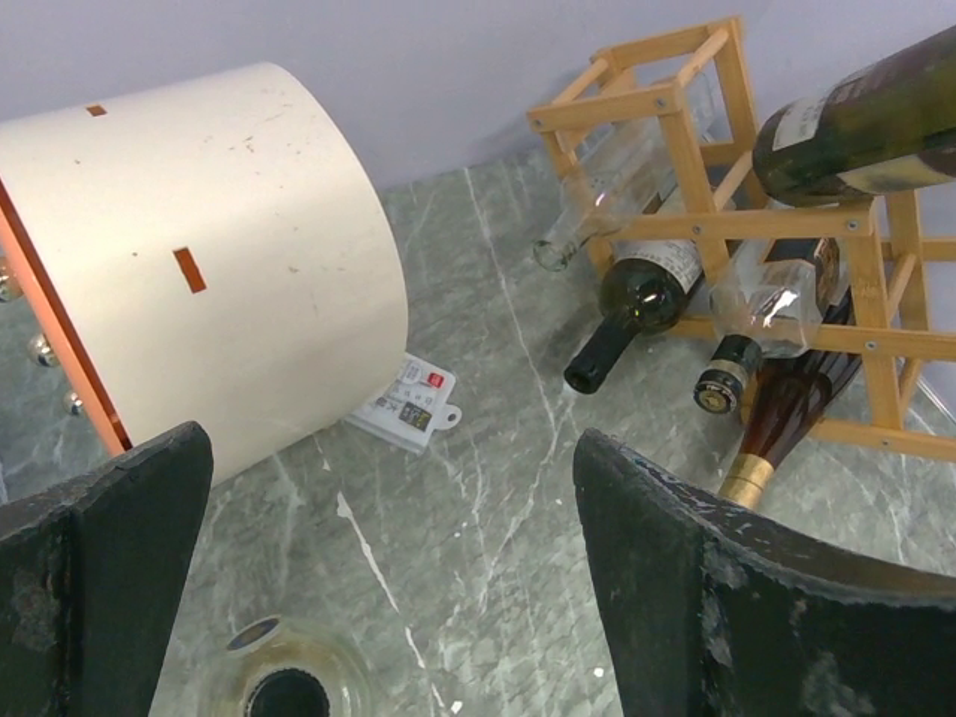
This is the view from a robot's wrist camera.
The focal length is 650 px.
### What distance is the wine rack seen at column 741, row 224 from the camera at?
47.3 cm

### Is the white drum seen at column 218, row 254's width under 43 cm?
Yes

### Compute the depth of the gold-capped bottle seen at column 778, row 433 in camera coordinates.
51.6 cm

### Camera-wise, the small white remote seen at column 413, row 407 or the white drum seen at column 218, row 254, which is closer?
The white drum

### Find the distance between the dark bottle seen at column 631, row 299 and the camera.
53.5 cm

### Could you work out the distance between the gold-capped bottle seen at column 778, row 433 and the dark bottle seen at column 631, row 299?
15.9 cm

